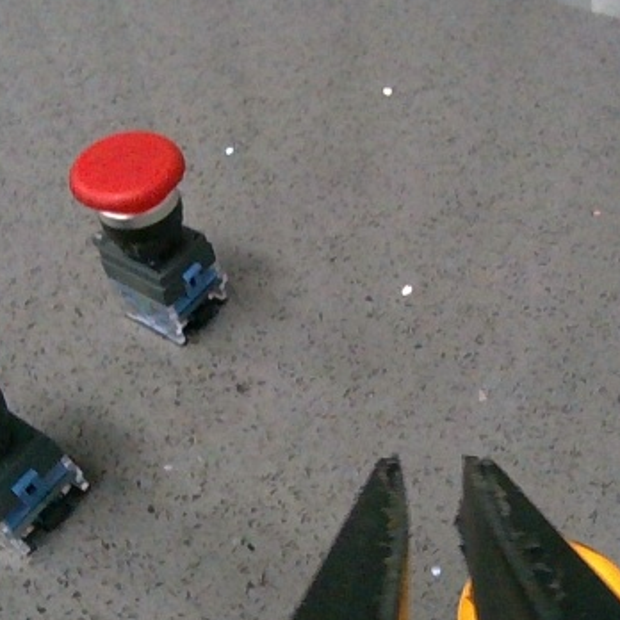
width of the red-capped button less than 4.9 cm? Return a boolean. true
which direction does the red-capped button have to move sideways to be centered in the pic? right
